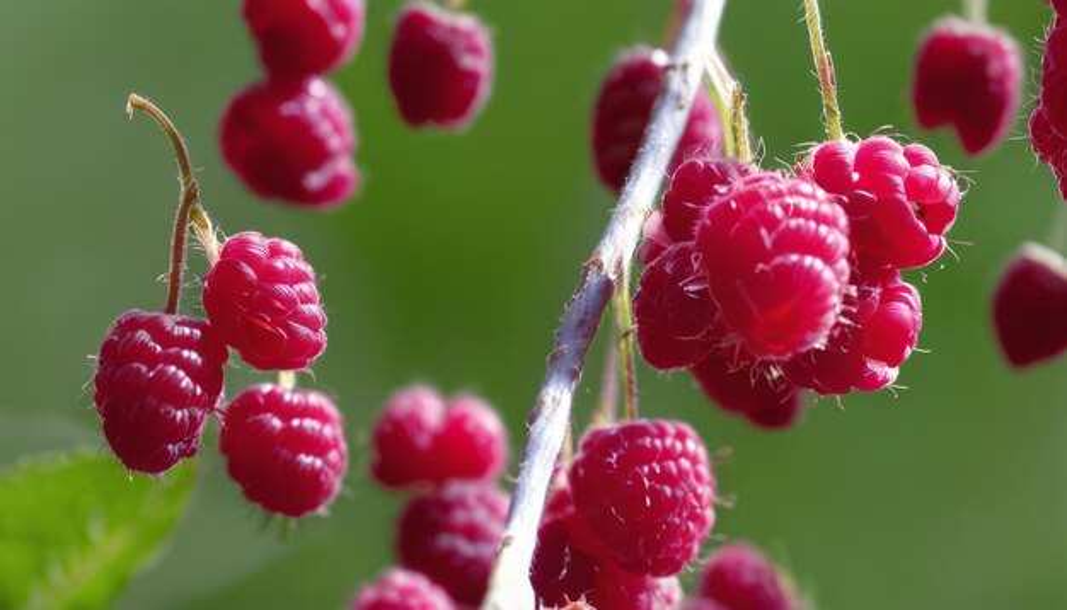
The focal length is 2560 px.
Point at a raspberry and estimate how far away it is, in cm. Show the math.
Pixel: (776, 263)
Edge pixels: (762, 172), (788, 356)
Size in pixels = sqrt((788 - 762)^2 + (356 - 172)^2) = 186 px
Real size ≈ 2.0 cm
Distance = focal length * real size / size in pixels = 2560 * 2.0 / 186 = 27.5 cm
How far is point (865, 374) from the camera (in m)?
0.287
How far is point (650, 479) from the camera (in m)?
0.300
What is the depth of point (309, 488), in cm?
31.8
